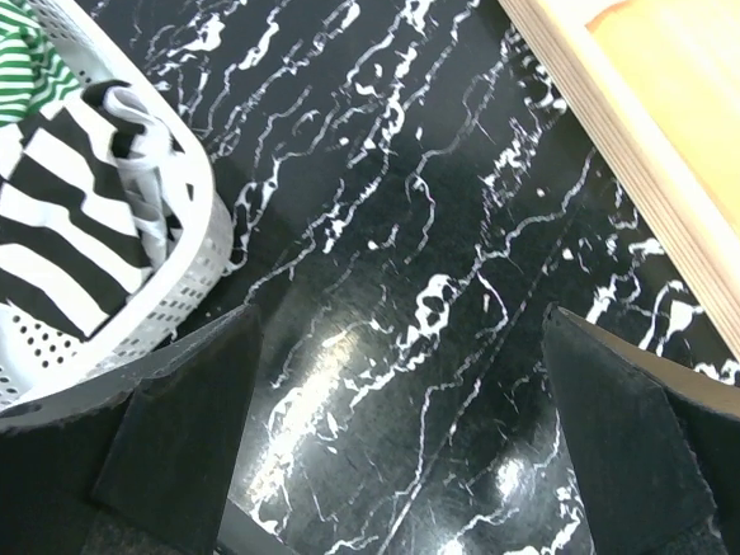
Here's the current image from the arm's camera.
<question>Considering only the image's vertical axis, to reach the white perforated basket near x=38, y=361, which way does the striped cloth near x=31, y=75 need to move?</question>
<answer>down</answer>
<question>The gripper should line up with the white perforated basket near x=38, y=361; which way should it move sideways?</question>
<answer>left</answer>
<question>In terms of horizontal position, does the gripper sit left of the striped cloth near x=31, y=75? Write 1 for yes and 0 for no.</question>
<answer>0</answer>
